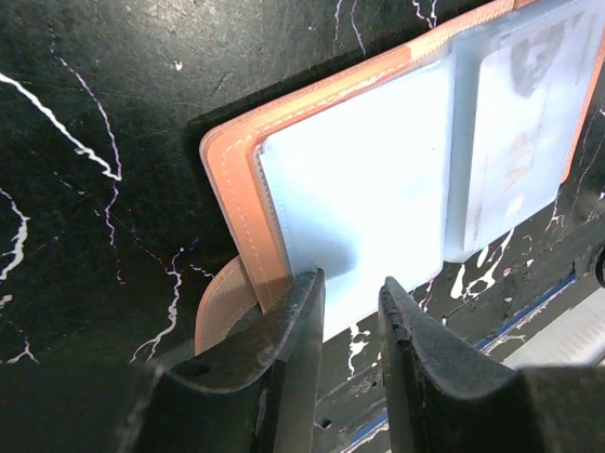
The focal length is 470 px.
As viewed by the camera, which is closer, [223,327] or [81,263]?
[81,263]

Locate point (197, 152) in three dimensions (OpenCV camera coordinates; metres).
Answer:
(-0.023, -0.016, 0.108)

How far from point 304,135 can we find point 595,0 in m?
0.10

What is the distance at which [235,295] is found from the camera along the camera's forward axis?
0.454ft

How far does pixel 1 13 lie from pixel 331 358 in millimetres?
163

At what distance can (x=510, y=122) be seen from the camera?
5.72 inches

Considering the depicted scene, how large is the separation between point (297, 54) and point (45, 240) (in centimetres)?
6.6

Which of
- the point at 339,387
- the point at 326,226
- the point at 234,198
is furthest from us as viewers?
the point at 339,387

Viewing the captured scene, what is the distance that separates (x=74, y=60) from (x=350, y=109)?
59 mm

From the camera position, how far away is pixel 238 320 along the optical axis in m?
0.15

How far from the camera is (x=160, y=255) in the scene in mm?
119

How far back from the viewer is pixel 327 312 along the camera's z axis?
0.541 feet

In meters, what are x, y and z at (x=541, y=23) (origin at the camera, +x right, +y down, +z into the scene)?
(0.069, -0.059, 0.127)

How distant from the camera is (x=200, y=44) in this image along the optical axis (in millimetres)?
94

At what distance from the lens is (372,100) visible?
0.12 m

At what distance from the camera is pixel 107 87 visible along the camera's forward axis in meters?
0.09

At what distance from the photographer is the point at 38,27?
3.13 inches

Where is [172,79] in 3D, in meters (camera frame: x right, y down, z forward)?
(-0.025, -0.029, 0.095)

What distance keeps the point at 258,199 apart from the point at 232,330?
1.97 inches

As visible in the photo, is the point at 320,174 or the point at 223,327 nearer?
the point at 320,174

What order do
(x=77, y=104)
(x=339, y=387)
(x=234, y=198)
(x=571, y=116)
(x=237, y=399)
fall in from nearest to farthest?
(x=237, y=399) → (x=77, y=104) → (x=234, y=198) → (x=571, y=116) → (x=339, y=387)

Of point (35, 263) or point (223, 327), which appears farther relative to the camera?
point (223, 327)

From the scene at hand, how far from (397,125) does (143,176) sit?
0.07 meters
